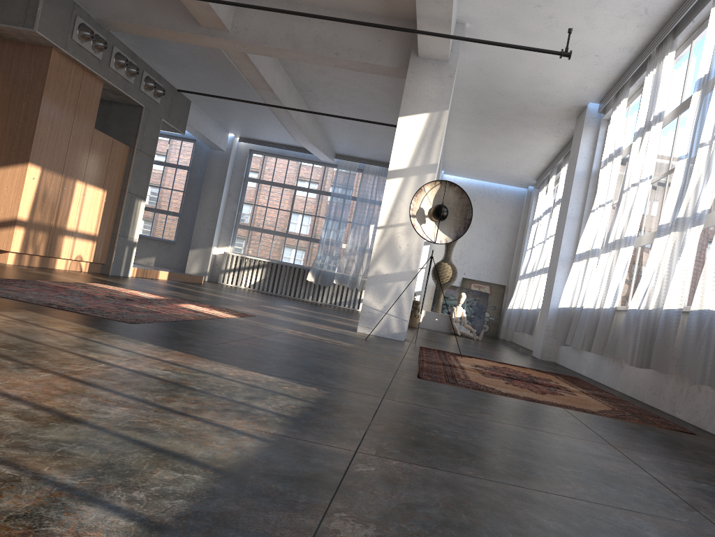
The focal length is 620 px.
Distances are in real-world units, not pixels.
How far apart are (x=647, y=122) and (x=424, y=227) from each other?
2741 mm

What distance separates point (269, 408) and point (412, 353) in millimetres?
3767

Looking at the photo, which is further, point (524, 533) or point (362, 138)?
point (362, 138)

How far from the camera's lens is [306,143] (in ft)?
45.0

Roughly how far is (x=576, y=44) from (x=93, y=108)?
652 cm

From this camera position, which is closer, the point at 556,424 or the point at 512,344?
the point at 556,424

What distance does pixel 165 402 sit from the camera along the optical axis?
6.75 feet

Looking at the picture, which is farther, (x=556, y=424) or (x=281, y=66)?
(x=281, y=66)

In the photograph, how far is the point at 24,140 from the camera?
7549mm

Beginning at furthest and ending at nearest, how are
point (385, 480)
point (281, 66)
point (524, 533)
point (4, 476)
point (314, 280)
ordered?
point (314, 280) → point (281, 66) → point (385, 480) → point (524, 533) → point (4, 476)

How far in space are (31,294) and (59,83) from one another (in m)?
4.45

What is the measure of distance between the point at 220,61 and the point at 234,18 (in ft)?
9.67

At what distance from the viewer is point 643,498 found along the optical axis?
200 cm

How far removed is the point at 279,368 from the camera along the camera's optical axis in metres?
3.33

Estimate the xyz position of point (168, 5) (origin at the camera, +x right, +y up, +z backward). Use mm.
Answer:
(-2812, 3599, -8070)

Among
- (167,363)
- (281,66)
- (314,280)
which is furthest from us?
(314,280)

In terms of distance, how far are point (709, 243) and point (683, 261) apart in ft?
1.34

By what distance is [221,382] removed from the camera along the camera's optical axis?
261 centimetres

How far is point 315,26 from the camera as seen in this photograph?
312 inches

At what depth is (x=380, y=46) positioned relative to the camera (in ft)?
25.7

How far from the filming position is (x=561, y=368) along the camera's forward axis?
826 centimetres

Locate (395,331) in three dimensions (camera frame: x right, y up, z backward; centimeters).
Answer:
(14, -60, -753)

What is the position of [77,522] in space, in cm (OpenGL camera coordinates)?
(-53, -41, -107)
